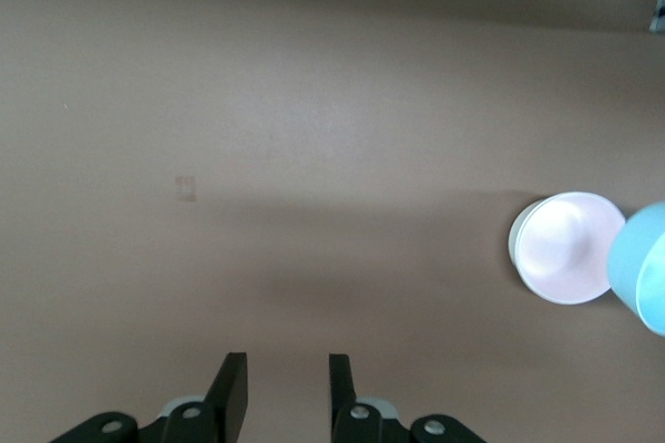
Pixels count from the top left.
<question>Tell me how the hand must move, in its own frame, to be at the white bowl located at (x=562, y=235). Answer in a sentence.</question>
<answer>In the tool frame, the white bowl located at (x=562, y=235) is offset from the fingertips by 29.5 centimetres to the right, 1.1 centimetres up and 32.8 centimetres forward.</answer>
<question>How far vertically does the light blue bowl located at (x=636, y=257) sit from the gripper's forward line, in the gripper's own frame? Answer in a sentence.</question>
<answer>Measured in the wrist cam image, the light blue bowl located at (x=636, y=257)'s vertical distance from the end effector's aim line is 0.3 centimetres up.</answer>
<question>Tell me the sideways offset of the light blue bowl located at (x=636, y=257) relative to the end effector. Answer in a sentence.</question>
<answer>I need to move sideways to line up with the light blue bowl located at (x=636, y=257), and the move is 31.0 centimetres to the right.</answer>
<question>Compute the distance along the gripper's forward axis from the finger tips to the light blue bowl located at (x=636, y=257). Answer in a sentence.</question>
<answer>In the gripper's forward direction, the gap from the tips to the light blue bowl located at (x=636, y=257) measures 23.2 centimetres.</answer>
